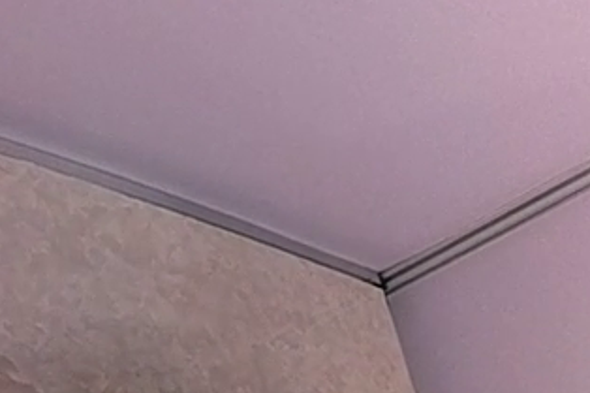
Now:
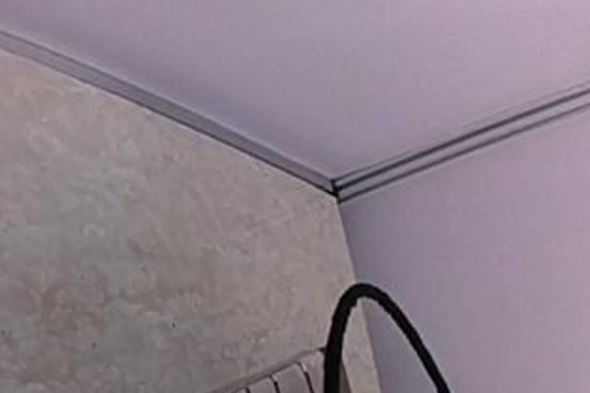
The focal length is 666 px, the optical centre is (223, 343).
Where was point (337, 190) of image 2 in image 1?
[384, 282]
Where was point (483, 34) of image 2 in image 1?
[500, 117]
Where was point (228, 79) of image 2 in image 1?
[266, 186]
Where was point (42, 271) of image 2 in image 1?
[101, 371]
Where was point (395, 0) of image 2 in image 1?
[411, 96]
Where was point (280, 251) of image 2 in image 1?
[329, 343]
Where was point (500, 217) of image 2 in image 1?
[541, 292]
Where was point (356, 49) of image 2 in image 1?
[382, 146]
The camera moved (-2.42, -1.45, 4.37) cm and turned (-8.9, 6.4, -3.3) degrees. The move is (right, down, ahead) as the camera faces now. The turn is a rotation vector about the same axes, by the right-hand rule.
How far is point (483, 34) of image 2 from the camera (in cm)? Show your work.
Same point in image 1: (500, 117)
Lens distortion: too large to triangulate
Depth ≈ 65.2 cm
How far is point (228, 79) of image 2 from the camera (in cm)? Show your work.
Same point in image 1: (266, 186)
Lens distortion: too large to triangulate
Depth ≈ 67.9 cm
